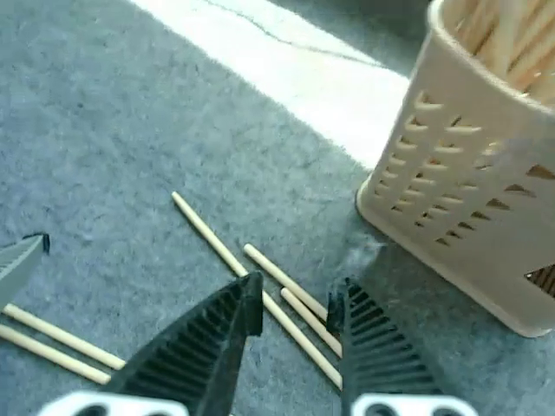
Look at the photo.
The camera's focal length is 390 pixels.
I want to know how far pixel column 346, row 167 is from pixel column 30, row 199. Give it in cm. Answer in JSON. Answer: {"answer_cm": 21.7}
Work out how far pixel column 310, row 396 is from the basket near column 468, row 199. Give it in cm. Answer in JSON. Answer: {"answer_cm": 13.9}
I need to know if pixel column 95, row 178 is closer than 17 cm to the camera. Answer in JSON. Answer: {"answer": false}
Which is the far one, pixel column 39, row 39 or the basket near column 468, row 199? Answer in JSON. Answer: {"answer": "pixel column 39, row 39"}
